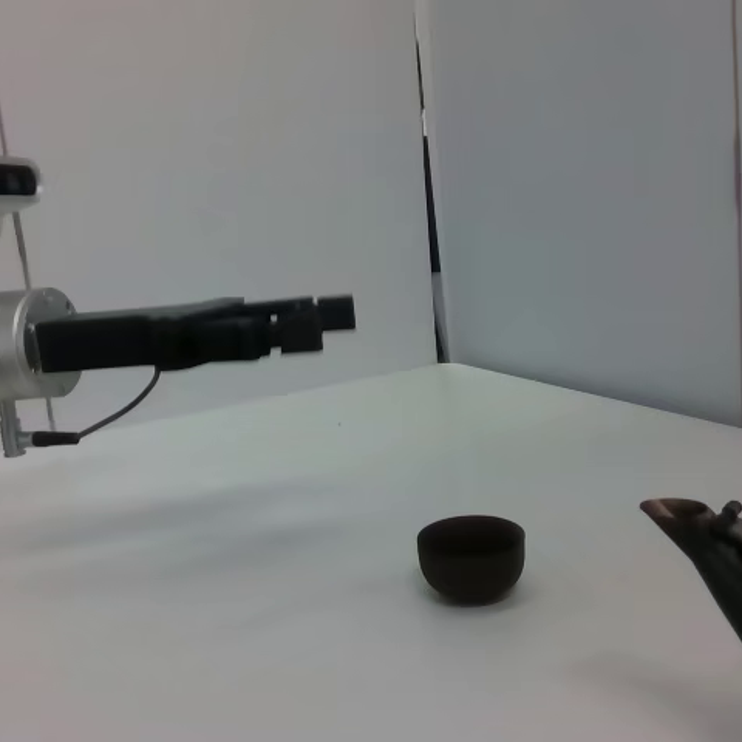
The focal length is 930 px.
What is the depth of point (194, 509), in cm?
61.1
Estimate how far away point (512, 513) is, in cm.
55.2
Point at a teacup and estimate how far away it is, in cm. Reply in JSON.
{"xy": [472, 558], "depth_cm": 42.7}
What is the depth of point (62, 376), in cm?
47.2
